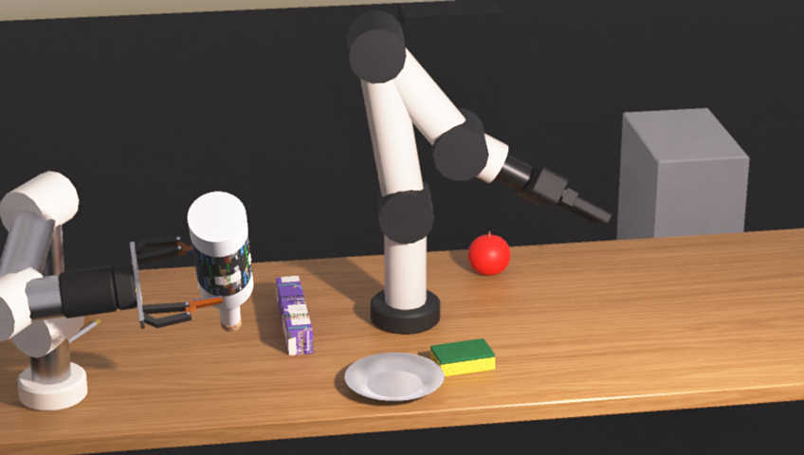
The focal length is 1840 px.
> Give the depth of the bottle near (x=222, y=253) relative to the camera. Answer in a sentence.
The depth of the bottle near (x=222, y=253) is 2.41 metres.
> distance from camera to the box near (x=294, y=316)? Answer in a sentence.
From the viewpoint of this photo, the box near (x=294, y=316) is 2.91 metres away.
> distance camera the surface at (x=625, y=423)
Answer in a sentence.
The distance from the camera to the surface at (x=625, y=423) is 4.44 metres.
> Are the camera and the plate near (x=394, y=376) less than 2 metres apart? Answer yes or no.
no
> If you measured from the camera, would the sponge near (x=464, y=356) or the surface at (x=67, y=245) be closer? Answer in a sentence.
The nearer to the camera, of the sponge near (x=464, y=356) and the surface at (x=67, y=245), is the sponge near (x=464, y=356).
> Give me the depth of the surface at (x=307, y=214). Answer in a sentence.
The surface at (x=307, y=214) is at a depth of 5.59 metres.
> Measure the straight-line distance from the box near (x=294, y=316) to the surface at (x=307, y=214). Answer in a sentence.
The distance separating the box near (x=294, y=316) and the surface at (x=307, y=214) is roughly 2.69 metres.
> The surface at (x=248, y=132) — depth? Answer in a sentence.
Judging by eye, the surface at (x=248, y=132) is 6.22 metres from the camera.
